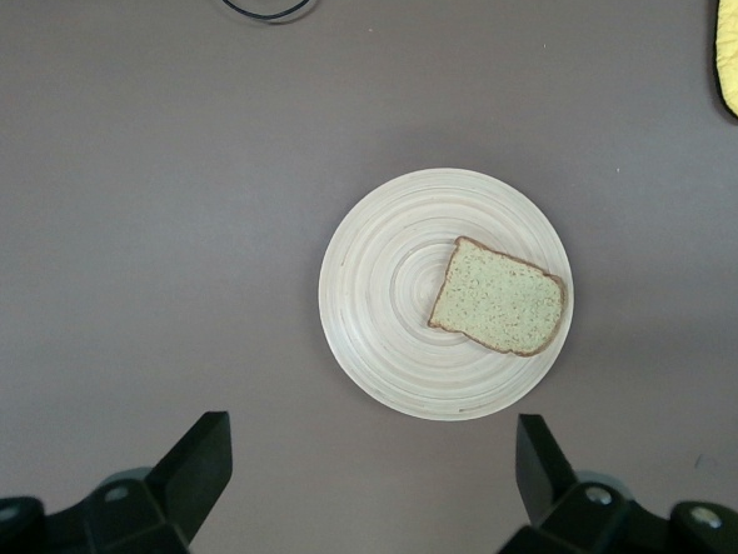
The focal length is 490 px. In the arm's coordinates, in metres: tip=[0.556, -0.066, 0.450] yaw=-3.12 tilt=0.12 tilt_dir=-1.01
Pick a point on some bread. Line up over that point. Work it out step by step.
Bread: pixel (495, 298)
Spot straight below the gripper: (418, 312)
Offset right in the image ≈ 0.093 m
Offset up in the image ≈ 0.019 m
Image right, in the arm's axes = (cos(yaw), sin(yaw)) = (cos(-3.12), sin(-3.12)) = (-1.000, -0.022)
Image up, in the arm's axes = (-sin(yaw), cos(yaw)) = (0.022, -1.000)
Move = offset right × image right + offset up × image up = 0.093 × (-1.000, -0.022) + 0.019 × (0.022, -1.000) = (-0.093, -0.021) m
Goal = tip + move = (0.556, -0.066) + (-0.093, -0.021) = (0.463, -0.087) m
Length of the move = √((-0.093)² + (-0.021)²) = 0.095 m
Lined up already (within 0.02 m)? 0.095 ≥ 0.02, so no
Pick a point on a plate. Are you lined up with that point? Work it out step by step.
Plate: pixel (388, 254)
Spot straight below the gripper: (418, 312)
Offset right in the image ≈ -0.035 m
Offset up in the image ≈ 0.074 m
Image right, in the arm's axes = (cos(yaw), sin(yaw)) = (cos(-3.12), sin(-3.12)) = (-1.000, -0.022)
Image up, in the arm's axes = (-sin(yaw), cos(yaw)) = (0.022, -1.000)
Move = offset right × image right + offset up × image up = -0.035 × (-1.000, -0.022) + 0.074 × (0.022, -1.000) = (0.037, -0.073) m
Goal = tip + move = (0.556, -0.066) + (0.037, -0.073) = (0.593, -0.139) m
Length of the move = √(0.037² + (-0.073)²) = 0.082 m
Lined up (within 0.02 m)? 0.082 ≥ 0.02, so no
